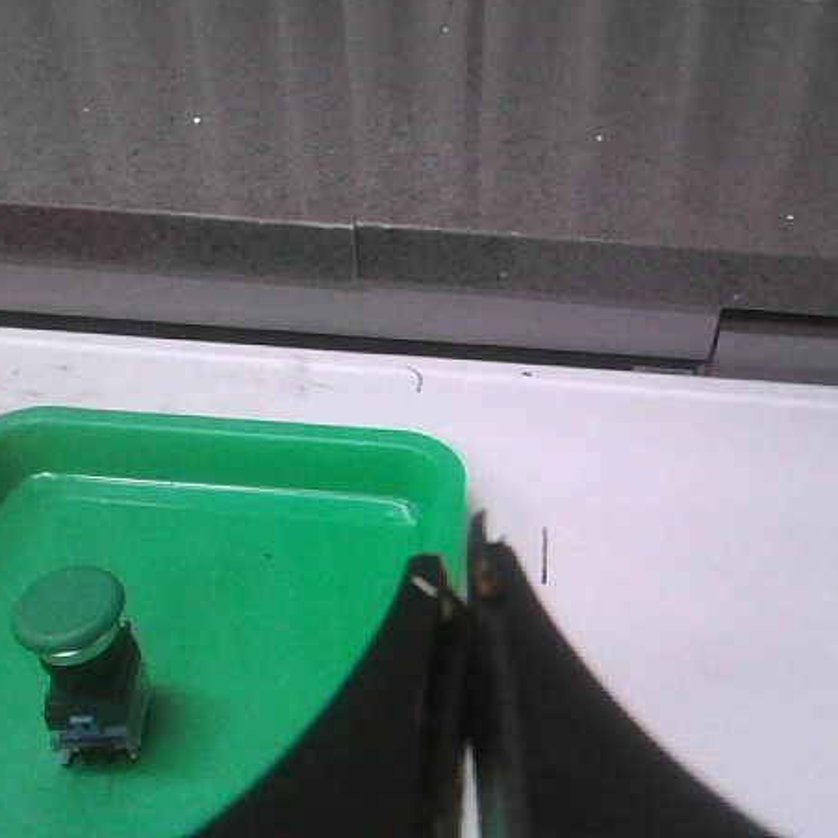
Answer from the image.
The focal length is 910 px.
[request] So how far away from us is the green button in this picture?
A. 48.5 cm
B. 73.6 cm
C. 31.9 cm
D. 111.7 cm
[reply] C
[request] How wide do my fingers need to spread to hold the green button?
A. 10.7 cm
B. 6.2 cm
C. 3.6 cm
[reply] C
